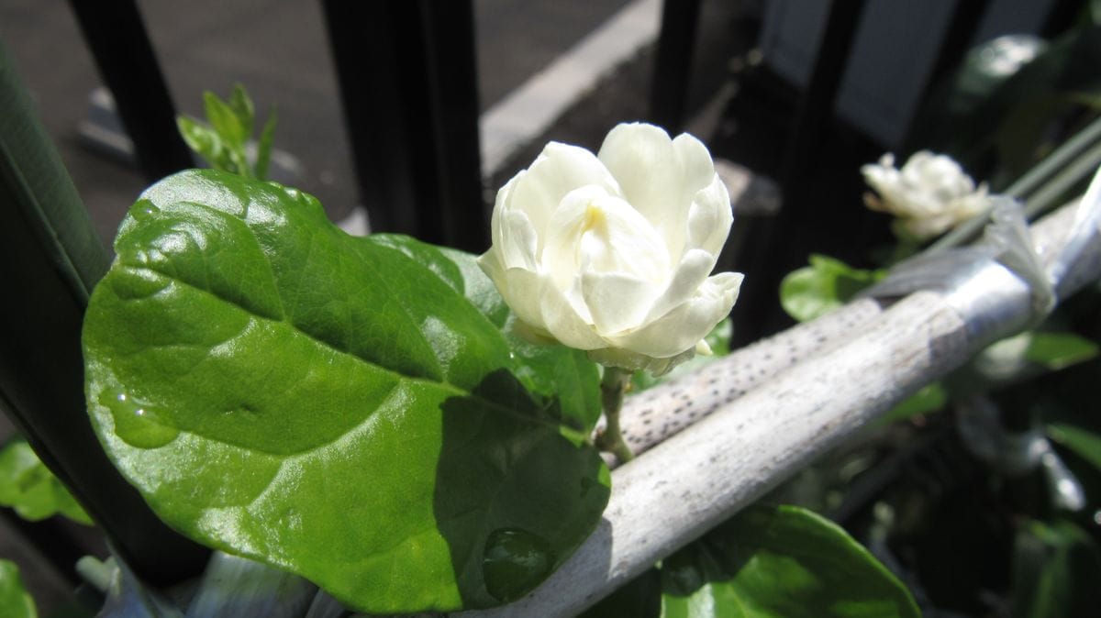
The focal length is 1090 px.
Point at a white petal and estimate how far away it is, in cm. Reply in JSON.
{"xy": [686, 320], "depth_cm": 11.5}
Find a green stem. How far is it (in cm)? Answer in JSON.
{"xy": [612, 413], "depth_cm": 13.9}
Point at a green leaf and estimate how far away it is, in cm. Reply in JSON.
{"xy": [326, 403], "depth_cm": 10.9}
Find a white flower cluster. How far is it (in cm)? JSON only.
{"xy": [616, 247], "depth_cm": 11.9}
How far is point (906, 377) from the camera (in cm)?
15.7
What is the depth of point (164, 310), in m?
0.101
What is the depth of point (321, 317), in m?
0.111
